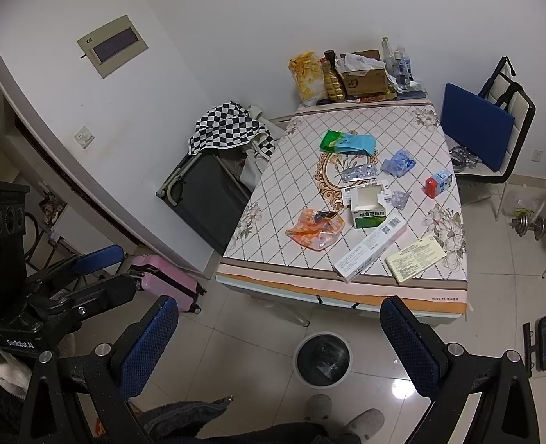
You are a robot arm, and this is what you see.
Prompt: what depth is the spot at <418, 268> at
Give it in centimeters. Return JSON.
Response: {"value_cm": 47.6}

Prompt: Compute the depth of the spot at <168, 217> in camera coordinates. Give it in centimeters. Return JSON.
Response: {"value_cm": 138.6}

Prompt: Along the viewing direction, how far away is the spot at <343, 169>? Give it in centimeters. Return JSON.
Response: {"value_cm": 76.9}

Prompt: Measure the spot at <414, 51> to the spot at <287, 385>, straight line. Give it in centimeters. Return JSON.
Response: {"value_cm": 181.9}

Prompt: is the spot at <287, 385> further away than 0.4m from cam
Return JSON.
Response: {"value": true}

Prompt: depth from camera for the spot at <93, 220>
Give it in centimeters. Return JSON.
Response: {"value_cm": 197.0}

